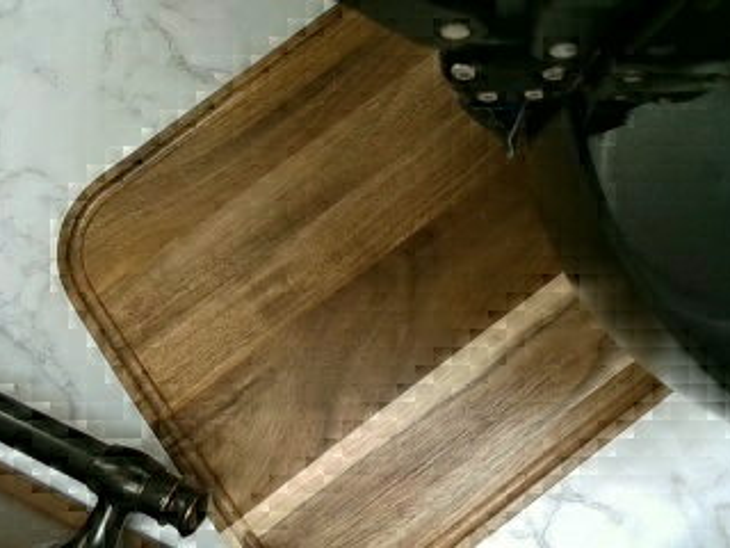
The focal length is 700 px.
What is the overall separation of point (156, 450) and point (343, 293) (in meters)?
0.14

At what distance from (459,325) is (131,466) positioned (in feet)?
0.64

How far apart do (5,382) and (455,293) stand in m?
0.28

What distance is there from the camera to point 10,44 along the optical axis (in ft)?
1.61

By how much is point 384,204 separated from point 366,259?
37mm

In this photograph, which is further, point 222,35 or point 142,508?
point 222,35

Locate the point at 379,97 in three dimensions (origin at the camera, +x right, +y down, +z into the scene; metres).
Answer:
(0.010, -0.114, 0.452)

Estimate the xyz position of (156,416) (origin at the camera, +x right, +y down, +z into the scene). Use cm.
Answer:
(-12.5, 8.6, 43.1)

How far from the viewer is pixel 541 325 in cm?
41.3

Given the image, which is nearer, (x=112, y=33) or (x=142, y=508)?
(x=142, y=508)

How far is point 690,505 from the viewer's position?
1.292 ft

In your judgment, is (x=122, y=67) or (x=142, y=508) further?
(x=122, y=67)

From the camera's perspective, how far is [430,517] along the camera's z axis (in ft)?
1.32

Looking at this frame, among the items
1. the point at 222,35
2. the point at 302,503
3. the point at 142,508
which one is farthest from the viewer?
the point at 222,35

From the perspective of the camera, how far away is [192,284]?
44.4 cm

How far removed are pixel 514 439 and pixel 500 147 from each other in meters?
0.18

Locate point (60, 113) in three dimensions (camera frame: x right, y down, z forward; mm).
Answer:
(-202, -107, 478)

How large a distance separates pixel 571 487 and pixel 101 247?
12.68 inches

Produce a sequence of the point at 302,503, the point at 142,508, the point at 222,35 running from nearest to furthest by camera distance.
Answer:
the point at 142,508 → the point at 302,503 → the point at 222,35

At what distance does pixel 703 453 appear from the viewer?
1.304ft

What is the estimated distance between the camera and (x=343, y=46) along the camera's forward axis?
0.46 m

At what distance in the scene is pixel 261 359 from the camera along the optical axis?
0.43 metres

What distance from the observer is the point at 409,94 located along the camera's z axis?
44.9 centimetres
